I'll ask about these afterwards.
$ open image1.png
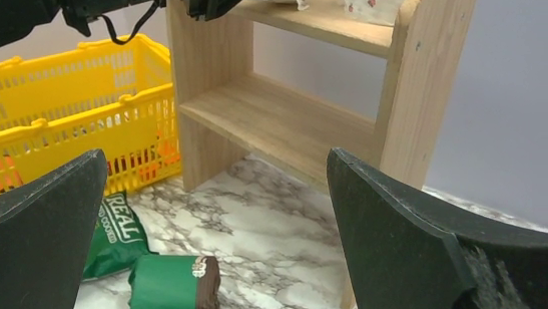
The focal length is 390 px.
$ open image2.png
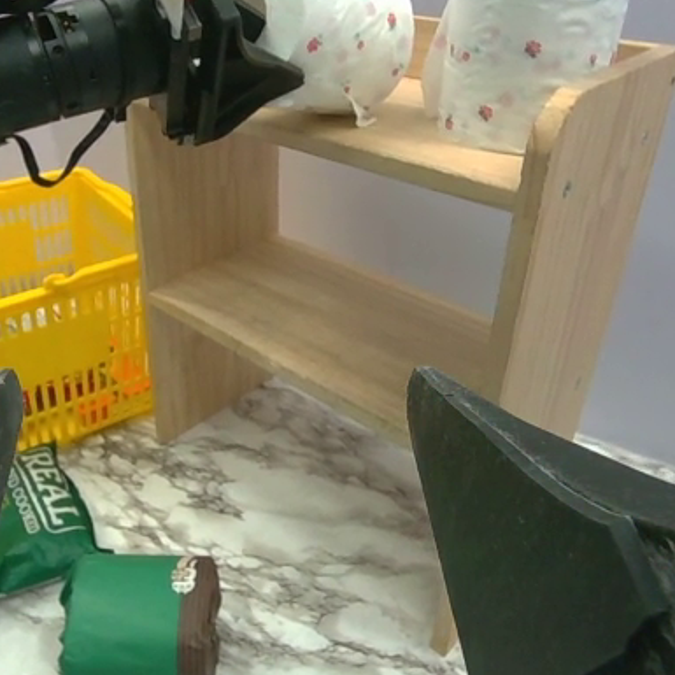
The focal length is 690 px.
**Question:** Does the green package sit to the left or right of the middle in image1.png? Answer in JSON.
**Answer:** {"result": "left"}

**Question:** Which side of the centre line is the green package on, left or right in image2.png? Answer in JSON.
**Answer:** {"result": "left"}

